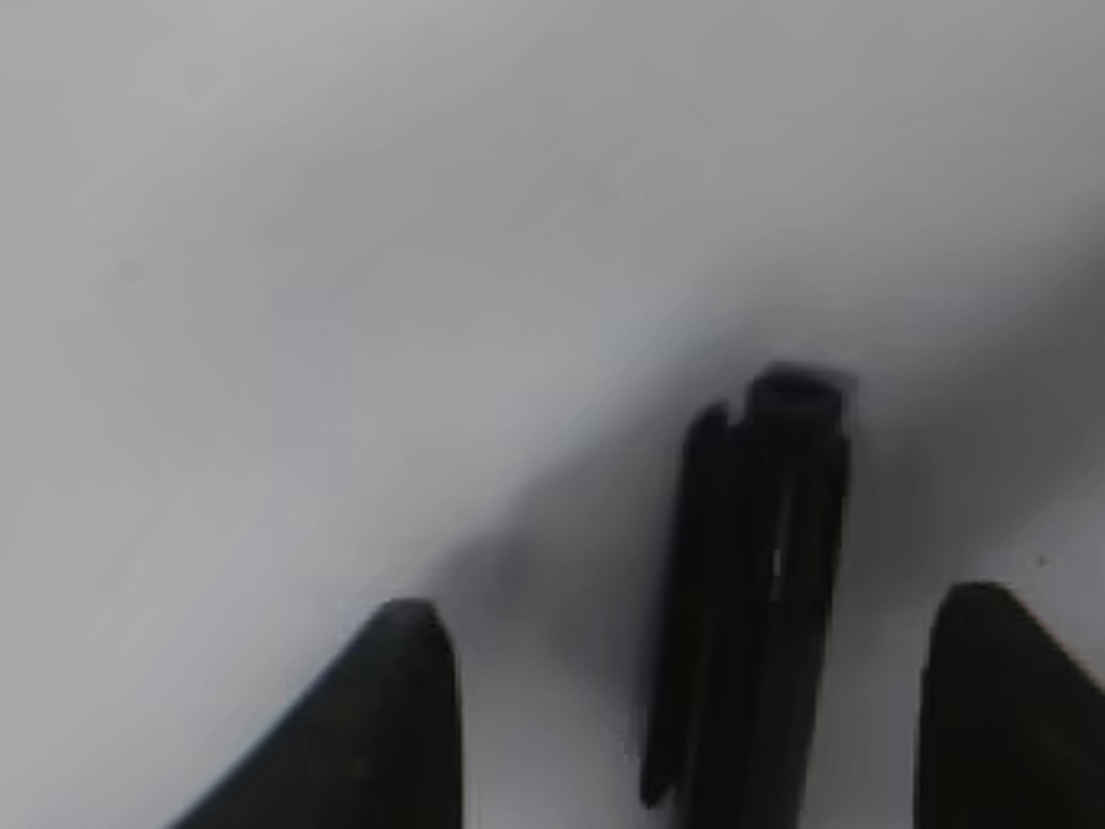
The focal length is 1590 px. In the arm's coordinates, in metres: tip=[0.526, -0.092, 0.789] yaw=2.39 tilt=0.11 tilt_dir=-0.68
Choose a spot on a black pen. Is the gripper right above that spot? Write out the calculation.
Black pen: pixel (749, 739)
Going straight down, the gripper lands at: (699, 673)
Gap right in the picture ≈ 0.003 m
Gap up in the picture ≈ -0.006 m
Picture right, in the arm's axes = (cos(yaw), sin(yaw)) = (cos(2.39), sin(2.39)) = (-0.731, 0.683)
Picture up, in the arm's axes = (-sin(yaw), cos(yaw)) = (-0.683, -0.731)
Move = gap right * picture right + gap up * picture up = 0.003 * (-0.731, 0.683) + (-0.006) * (-0.683, -0.731) = (0.002, 0.006) m
Goal = tip + move = (0.526, -0.092) + (0.002, 0.006) = (0.528, -0.086) m
Distance to move = sqrt(0.002^2 + 0.006^2) = 0.006 m
Lined up (within 0.02 m)? 0.006 < 0.02, so yes
